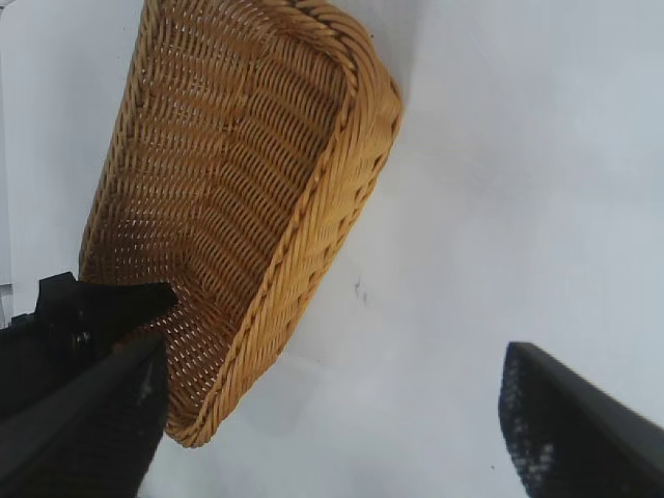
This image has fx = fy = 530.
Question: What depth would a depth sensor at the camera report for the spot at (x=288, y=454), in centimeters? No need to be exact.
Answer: 39

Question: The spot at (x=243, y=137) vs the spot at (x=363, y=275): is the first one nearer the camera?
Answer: No

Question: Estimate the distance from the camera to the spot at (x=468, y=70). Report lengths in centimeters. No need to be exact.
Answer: 29

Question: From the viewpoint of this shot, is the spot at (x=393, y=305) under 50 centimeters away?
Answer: Yes

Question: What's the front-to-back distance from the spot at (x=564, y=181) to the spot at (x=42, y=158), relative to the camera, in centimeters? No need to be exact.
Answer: 33

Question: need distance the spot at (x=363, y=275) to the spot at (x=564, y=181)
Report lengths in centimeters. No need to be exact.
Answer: 13

